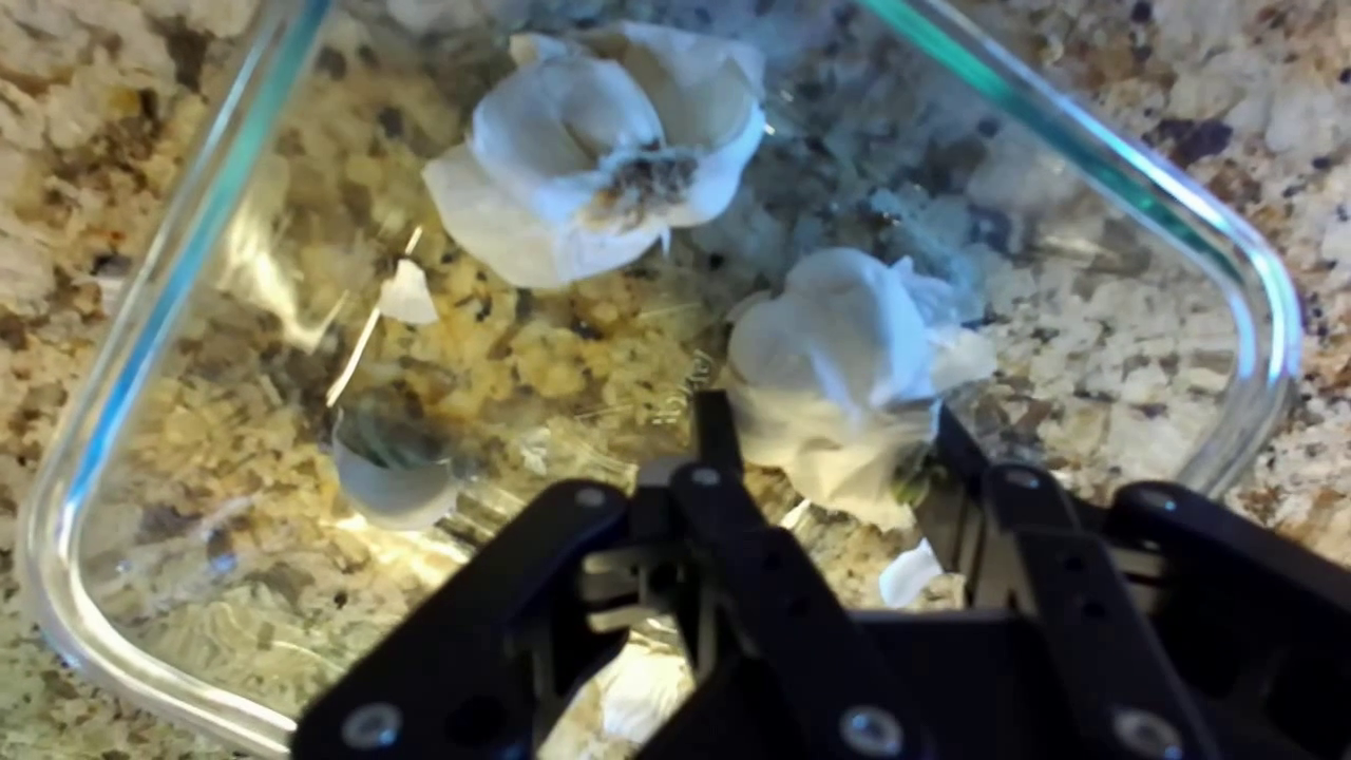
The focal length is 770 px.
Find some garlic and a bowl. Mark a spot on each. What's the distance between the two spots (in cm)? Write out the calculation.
Garlic: pixel (616, 133), depth ≈ 13.0 cm
Bowl: pixel (223, 578), depth ≈ 19.5 cm
Gap in the image plane ≈ 13.9 cm
Depth gap = 19.5 − 13.0 = 6.5 cm
Total distance = √(gap in the image plane² + depth gap²) = √(13.9² + 6.5²) = 15.3 cm
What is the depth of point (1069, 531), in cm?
10.5
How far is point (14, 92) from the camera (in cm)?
16.0
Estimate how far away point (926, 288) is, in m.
0.17
